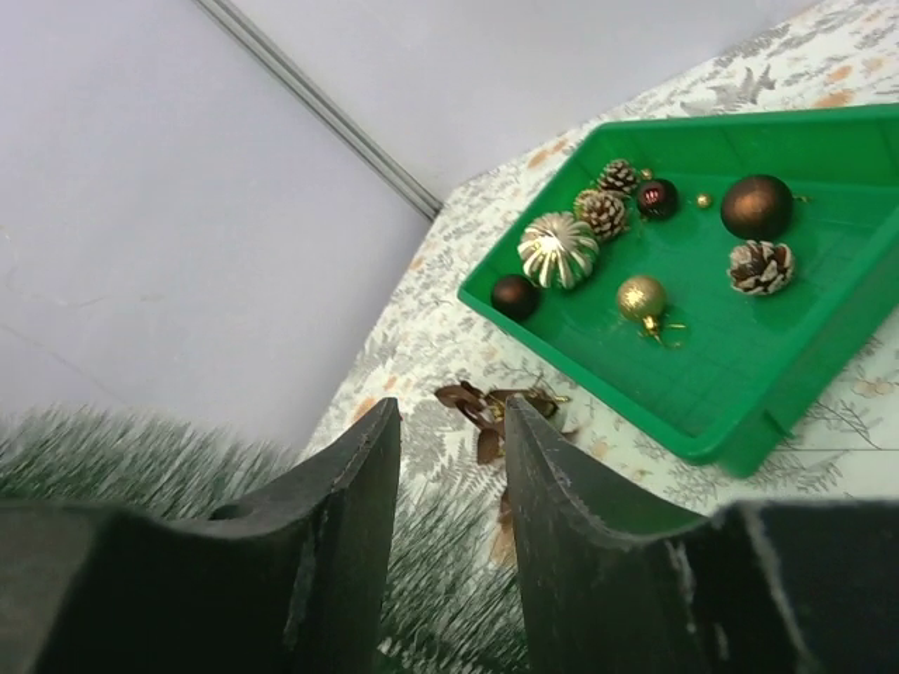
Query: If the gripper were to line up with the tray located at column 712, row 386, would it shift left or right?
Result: Right
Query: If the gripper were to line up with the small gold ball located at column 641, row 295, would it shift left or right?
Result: Right
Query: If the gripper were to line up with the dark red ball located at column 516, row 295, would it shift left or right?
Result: Right
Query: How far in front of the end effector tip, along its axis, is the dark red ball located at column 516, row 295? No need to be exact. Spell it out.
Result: Thirty-two centimetres
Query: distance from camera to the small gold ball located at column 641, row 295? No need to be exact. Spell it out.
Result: Forty-three centimetres
